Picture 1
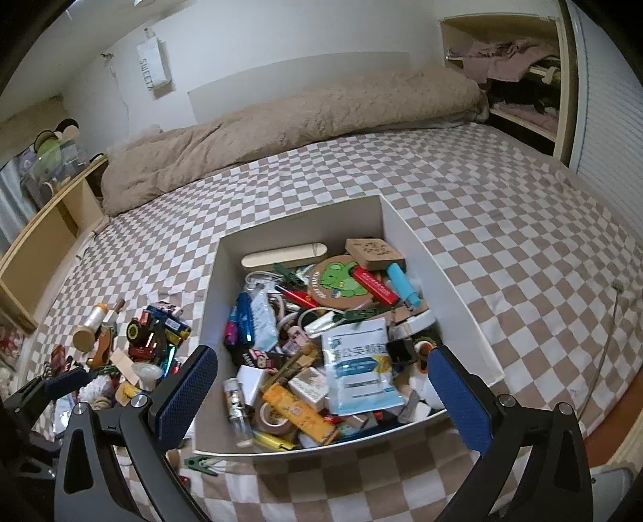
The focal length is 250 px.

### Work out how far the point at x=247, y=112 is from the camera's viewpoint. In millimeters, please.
901 mm

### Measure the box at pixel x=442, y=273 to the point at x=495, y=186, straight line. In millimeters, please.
497 mm

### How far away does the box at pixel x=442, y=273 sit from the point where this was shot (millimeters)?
230 mm

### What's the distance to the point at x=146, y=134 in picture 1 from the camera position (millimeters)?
856 mm

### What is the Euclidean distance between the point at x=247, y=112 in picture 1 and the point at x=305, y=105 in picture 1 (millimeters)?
284 mm

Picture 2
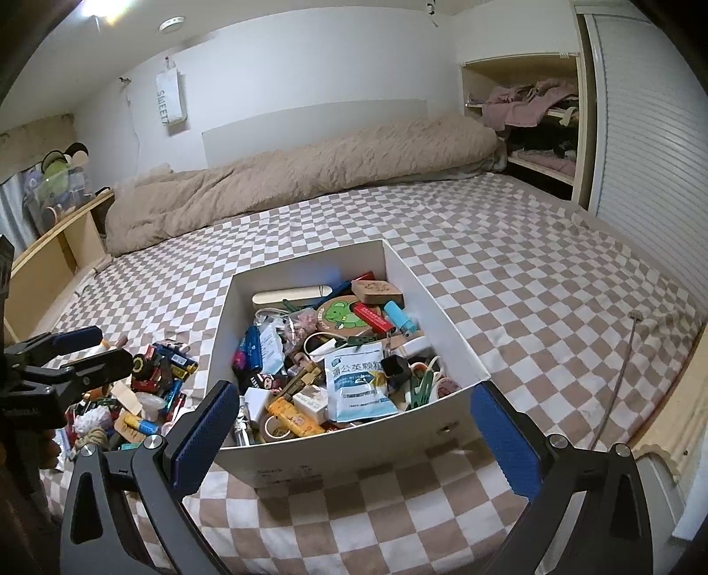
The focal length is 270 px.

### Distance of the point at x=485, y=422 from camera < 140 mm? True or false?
true

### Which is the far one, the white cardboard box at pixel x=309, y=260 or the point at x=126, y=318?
the point at x=126, y=318

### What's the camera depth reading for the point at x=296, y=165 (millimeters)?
979 mm

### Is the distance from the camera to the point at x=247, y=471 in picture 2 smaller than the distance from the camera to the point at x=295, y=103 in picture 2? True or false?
true

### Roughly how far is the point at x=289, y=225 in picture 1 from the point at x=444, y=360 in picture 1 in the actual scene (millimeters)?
320 mm

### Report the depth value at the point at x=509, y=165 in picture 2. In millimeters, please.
1043 mm

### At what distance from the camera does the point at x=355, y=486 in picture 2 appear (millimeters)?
241 mm

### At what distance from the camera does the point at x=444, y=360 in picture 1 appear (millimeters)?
91 mm

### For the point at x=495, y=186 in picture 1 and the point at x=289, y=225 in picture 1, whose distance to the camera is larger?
the point at x=495, y=186 in picture 1

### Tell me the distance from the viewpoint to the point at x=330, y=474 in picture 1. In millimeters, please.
202 mm

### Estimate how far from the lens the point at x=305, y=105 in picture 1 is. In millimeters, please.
823 mm

